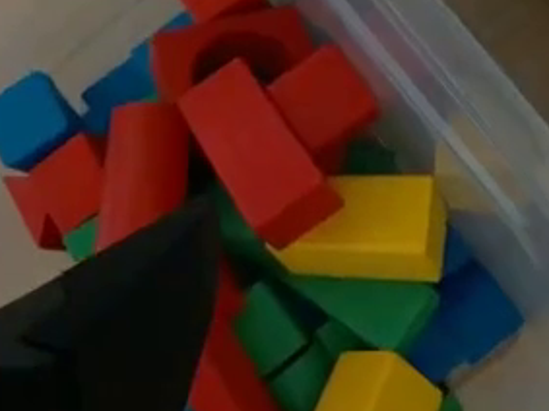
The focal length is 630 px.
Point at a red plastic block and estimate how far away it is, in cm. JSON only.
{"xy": [286, 196], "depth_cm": 21.1}
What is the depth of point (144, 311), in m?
0.073
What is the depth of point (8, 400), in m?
0.049
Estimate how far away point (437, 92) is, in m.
0.161
